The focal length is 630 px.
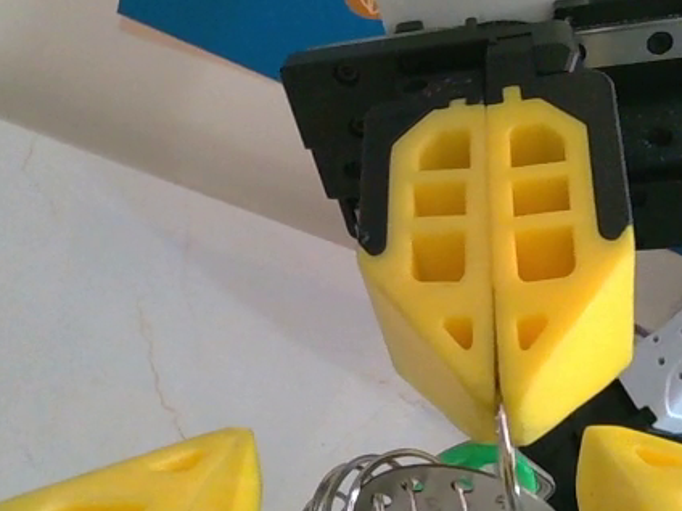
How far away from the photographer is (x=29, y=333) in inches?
19.54

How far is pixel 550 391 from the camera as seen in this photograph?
0.10 metres

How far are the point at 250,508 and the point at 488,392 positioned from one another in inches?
1.57

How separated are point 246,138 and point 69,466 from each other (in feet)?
1.32

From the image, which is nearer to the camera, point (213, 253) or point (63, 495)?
point (63, 495)

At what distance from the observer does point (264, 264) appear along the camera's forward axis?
65.2 cm

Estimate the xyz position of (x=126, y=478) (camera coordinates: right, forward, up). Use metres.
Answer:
(-0.026, 0.080, -0.027)

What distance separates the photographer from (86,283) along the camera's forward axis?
0.55 m

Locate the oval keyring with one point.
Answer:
(505, 439)

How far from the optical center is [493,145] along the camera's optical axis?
120 mm

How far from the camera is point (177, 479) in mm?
79

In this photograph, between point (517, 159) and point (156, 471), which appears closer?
point (156, 471)

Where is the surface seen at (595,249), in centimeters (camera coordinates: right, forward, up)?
(4.4, 10.4, 0.1)

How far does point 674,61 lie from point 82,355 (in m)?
0.46

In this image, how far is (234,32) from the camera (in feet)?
2.15

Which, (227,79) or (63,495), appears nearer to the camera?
(63,495)

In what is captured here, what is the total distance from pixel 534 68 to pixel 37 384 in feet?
1.45

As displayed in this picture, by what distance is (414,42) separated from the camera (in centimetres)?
14.3
